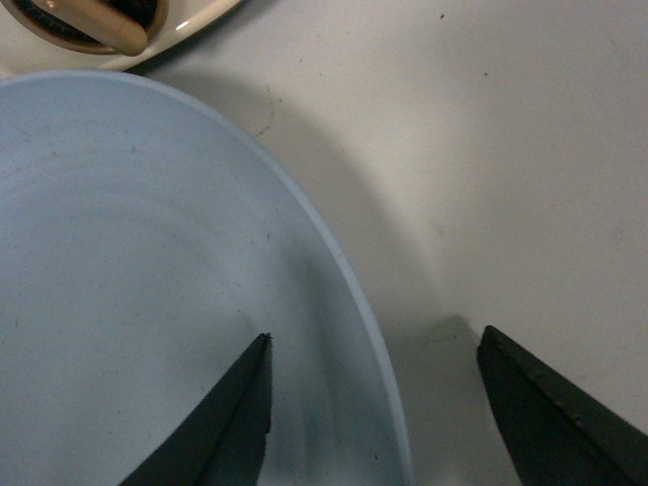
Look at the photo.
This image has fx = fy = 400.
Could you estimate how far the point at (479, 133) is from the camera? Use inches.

Around 4.7 in.

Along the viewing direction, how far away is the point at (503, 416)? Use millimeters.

Around 81 mm.

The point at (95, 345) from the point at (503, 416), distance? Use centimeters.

Around 11.8 cm.

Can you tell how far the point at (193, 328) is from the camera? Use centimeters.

Around 12.0 cm.

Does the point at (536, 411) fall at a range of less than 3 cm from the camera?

No.

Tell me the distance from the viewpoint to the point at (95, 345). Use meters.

Around 0.127 m.

